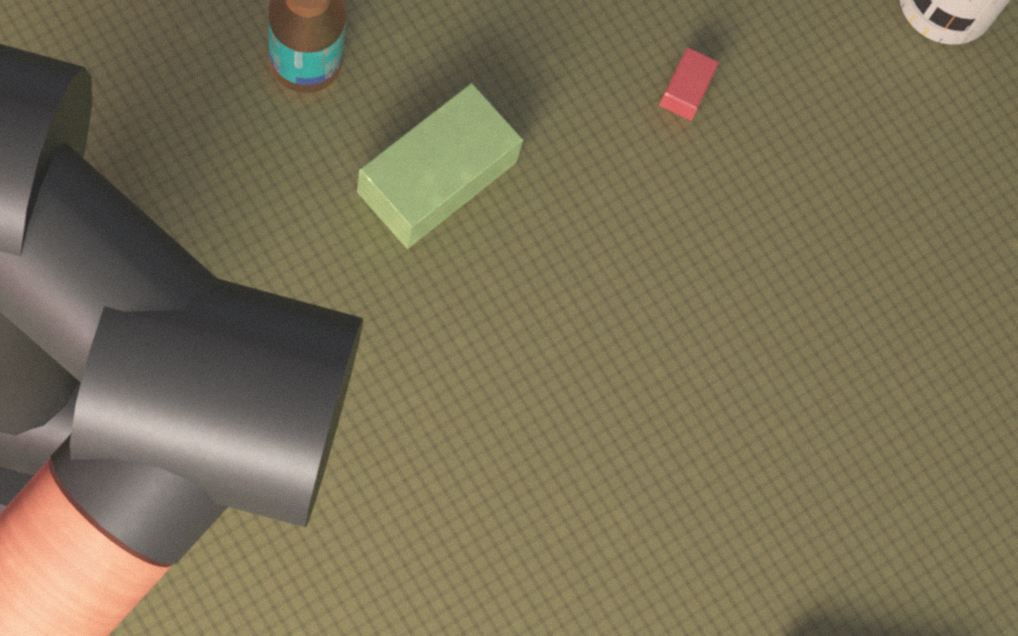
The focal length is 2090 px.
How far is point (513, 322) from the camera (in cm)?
141.0
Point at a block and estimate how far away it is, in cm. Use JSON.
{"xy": [439, 165], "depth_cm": 138.7}
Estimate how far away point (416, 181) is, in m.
1.382
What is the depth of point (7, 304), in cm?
89.7
